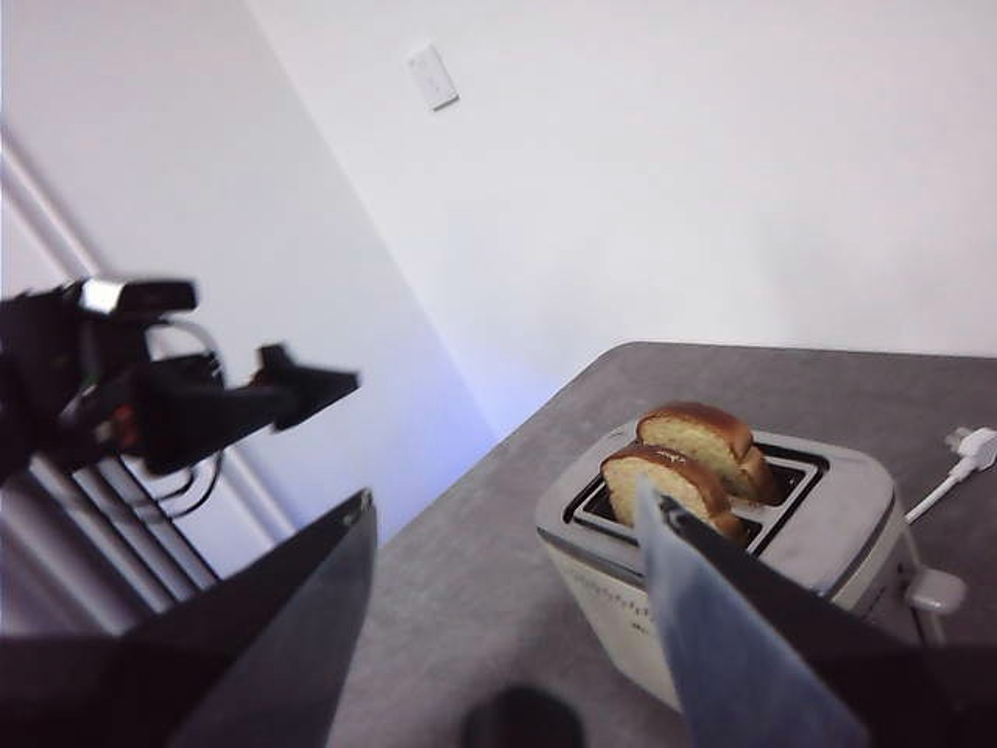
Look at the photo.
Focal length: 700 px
What distance separates the toaster from the camera (centimeters)? No need to be exact. Just the number.
=> 41
do i go right to grab the toaster? True or false?
=> true
What forward distance along the gripper's pointing direction separates the fingertips from the bread near <708, 435> (centimeters)? No need to be exact. Just the number.
=> 33
How far is the bread near <708, 435> laterally from where the fingertips are (centimeters)? No need to be exact. Just the number. Use signs: + is right.
=> 14
